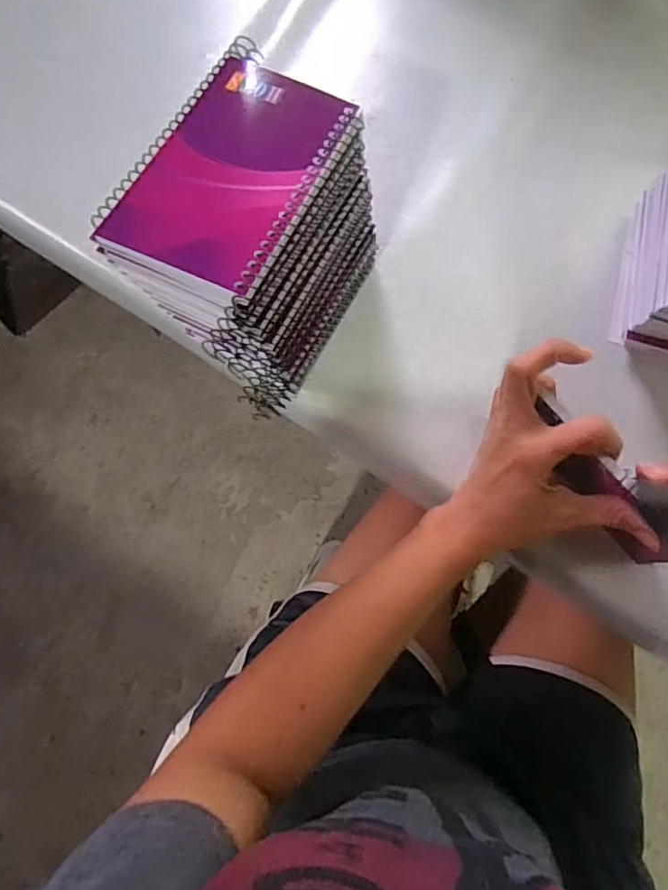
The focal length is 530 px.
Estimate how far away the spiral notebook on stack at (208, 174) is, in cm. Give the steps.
Opposite edges: (296, 80), (171, 282)
Physical size: about 12.1 cm
Size in pixels = sqrt((296 - 171)^2 + (282 - 80)^2) = 238 px
Distance = focal length * physical size / size in pixels = 530 * 12.1 / 238 = 26.9 cm
